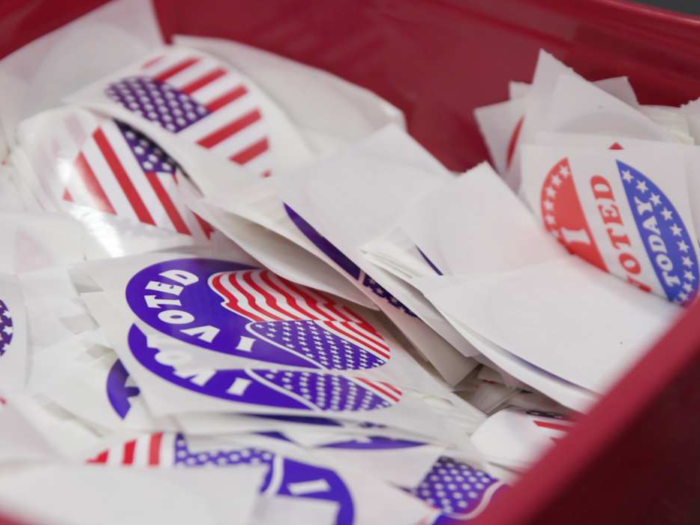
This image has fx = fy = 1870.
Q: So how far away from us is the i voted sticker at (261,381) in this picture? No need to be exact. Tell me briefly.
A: The i voted sticker at (261,381) is at a depth of 31 cm.
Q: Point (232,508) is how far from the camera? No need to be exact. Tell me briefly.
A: The distance between the lens and point (232,508) is 27 cm.
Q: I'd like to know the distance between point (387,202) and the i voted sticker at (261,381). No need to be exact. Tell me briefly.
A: As the crow flies, point (387,202) to the i voted sticker at (261,381) is 7 cm.
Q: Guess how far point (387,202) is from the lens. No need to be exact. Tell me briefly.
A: The camera is separated from point (387,202) by 37 cm.
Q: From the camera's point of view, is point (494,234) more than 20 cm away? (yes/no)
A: Yes
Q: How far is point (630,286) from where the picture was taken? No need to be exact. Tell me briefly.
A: Point (630,286) is at a depth of 36 cm.
